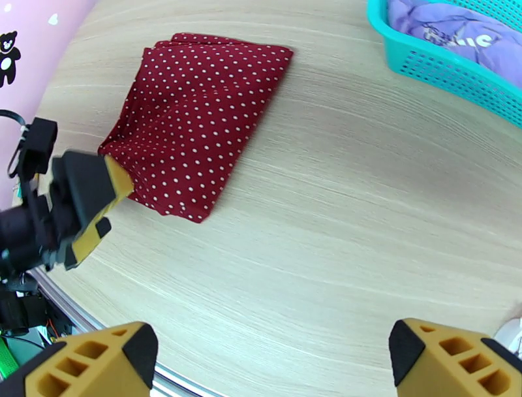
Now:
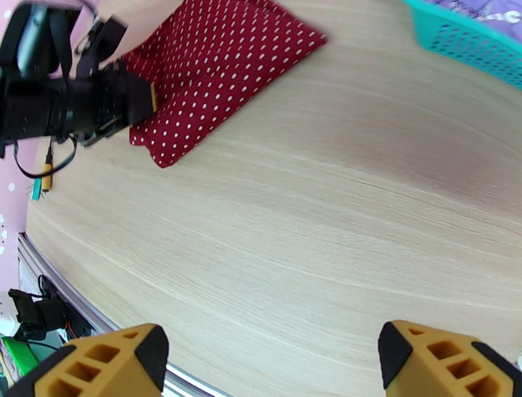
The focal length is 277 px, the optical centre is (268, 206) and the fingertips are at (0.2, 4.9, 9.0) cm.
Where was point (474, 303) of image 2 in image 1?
[438, 300]
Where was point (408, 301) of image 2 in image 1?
[374, 298]
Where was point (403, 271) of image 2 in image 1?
[368, 270]
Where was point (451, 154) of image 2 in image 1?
[413, 166]
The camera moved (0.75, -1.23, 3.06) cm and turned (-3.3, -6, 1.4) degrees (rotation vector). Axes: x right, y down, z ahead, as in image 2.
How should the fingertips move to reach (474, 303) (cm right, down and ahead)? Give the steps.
Same point in image 1: (438, 300)
Lens distortion: too large to triangulate
Estimated depth ~ 20.3 cm
Right of the camera ~ 21.2 cm
Down from the camera ~ 10.0 cm
From the fingertips = (right, down, depth) - fingertips = (21.2, 10.0, 20.3) - (0.2, 4.9, 9.0) = (21.0, 5.1, 11.3) cm
Between the fingers? no
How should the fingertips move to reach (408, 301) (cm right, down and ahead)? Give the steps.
Same point in image 1: (374, 298)
Lens distortion: too large to triangulate
Estimated depth ~ 22.7 cm
Right of the camera ~ 13.6 cm
Down from the camera ~ 9.2 cm
From the fingertips = (right, down, depth) - fingertips = (13.6, 9.2, 22.7) - (0.2, 4.9, 9.0) = (13.4, 4.3, 13.7) cm
Between the fingers? no
